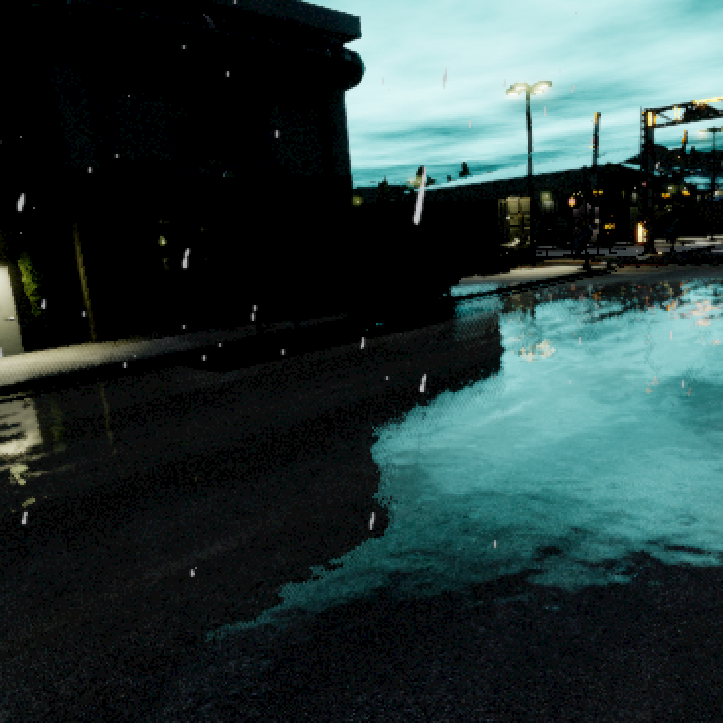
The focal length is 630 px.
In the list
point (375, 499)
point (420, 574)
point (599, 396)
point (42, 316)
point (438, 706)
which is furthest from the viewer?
point (42, 316)

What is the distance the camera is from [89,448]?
9.38 m

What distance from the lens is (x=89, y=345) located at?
1858 cm

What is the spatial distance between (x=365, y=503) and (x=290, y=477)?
127cm

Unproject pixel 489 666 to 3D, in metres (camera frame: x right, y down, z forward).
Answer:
(0.81, 1.92, 3.87)

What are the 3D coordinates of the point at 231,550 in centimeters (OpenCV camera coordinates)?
(-116, 173, 576)

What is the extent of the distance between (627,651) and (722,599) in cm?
96

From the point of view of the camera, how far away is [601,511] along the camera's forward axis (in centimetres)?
579

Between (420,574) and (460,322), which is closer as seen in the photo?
(420,574)

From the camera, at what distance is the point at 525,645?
403cm

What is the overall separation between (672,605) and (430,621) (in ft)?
5.58

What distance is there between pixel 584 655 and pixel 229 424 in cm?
703

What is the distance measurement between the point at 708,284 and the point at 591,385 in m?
16.3

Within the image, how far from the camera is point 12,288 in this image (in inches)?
700

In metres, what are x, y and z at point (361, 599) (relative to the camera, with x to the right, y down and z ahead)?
(0.01, 1.82, 4.76)

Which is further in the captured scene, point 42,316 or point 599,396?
point 42,316

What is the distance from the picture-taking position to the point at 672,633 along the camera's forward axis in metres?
3.98

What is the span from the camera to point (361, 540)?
18.7 feet

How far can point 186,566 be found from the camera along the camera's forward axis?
18.2ft

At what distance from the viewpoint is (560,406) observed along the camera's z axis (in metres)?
9.26

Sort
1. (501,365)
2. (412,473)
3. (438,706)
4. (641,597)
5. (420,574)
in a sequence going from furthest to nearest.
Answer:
(501,365) → (412,473) → (420,574) → (641,597) → (438,706)

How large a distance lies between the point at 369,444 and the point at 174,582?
11.7 feet
